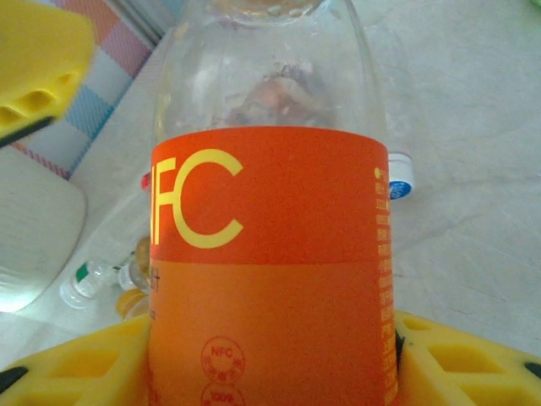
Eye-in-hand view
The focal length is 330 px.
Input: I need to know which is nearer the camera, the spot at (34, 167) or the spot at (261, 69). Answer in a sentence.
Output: Between the spot at (34, 167) and the spot at (261, 69), the one more in the foreground is the spot at (261, 69).
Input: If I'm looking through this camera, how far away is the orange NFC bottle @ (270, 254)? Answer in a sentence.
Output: From the look of it, the orange NFC bottle @ (270, 254) is 2.2 inches from the camera.
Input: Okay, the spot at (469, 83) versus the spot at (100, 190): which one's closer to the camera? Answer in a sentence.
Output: Comparing the spot at (469, 83) and the spot at (100, 190), the smaller distance from the camera belongs to the spot at (469, 83).
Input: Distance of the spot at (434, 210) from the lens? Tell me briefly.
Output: The spot at (434, 210) is at a depth of 9.6 inches.
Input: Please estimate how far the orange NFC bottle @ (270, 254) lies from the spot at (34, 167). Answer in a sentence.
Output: A string stretched from the orange NFC bottle @ (270, 254) to the spot at (34, 167) would measure 21.5 inches.
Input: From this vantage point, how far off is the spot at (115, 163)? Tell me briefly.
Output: The depth at the spot at (115, 163) is 22.0 inches.
